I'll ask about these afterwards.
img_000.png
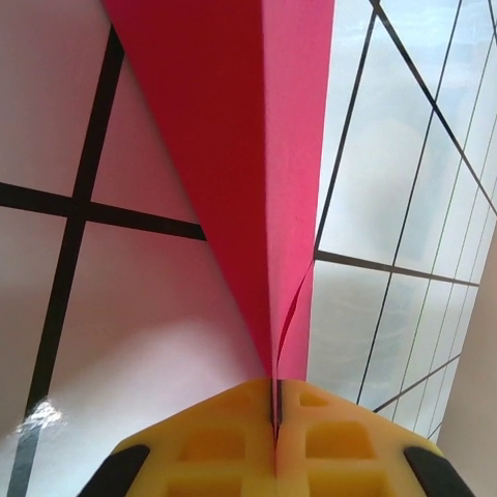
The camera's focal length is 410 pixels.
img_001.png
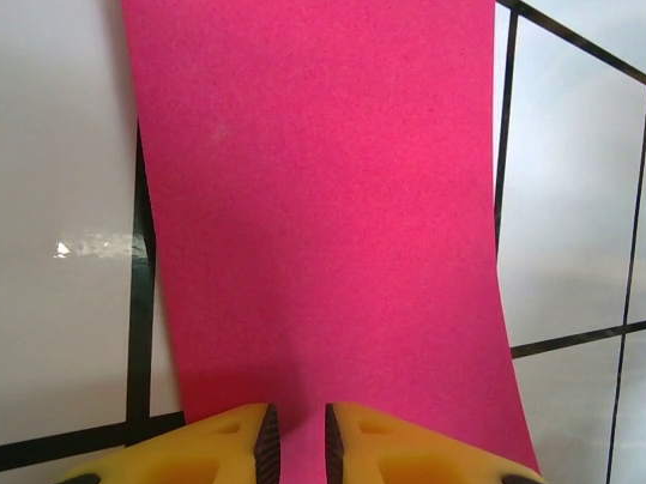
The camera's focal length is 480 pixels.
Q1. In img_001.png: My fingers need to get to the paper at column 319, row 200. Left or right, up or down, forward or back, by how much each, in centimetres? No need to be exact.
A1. right: 0 cm; up: 4 cm; forward: 2 cm

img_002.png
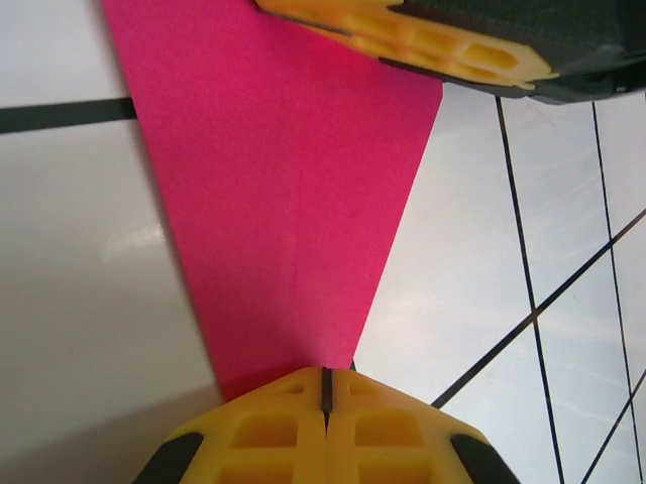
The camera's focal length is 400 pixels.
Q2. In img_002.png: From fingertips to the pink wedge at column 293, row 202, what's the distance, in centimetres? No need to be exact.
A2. about 4 cm

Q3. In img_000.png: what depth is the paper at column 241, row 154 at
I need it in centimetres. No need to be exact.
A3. about 10 cm

